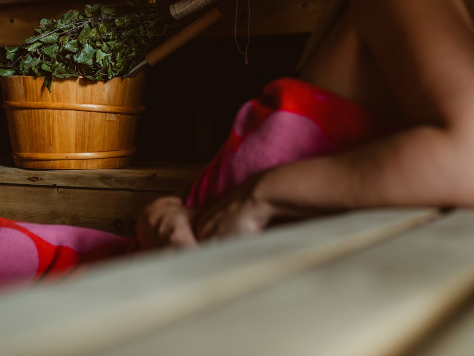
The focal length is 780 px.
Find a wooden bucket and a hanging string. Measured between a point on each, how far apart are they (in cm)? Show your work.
Wooden bucket: at (73, 121), depth ≈ 165.4 cm
Hanging string: at (248, 26), depth ≈ 167.2 cm
Gap across the image ≈ 42.5 cm
Depth gap = 167.2 - 165.4 = 1.8 cm
Straight-line distance = √(gap across the image² + depth gap²) = √(42.5² + 1.8²) = 42.5 cm
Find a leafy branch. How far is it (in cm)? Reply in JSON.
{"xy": [86, 44], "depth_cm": 162.7}
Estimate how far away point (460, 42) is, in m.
0.932
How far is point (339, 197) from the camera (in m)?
0.930
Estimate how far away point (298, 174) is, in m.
0.948
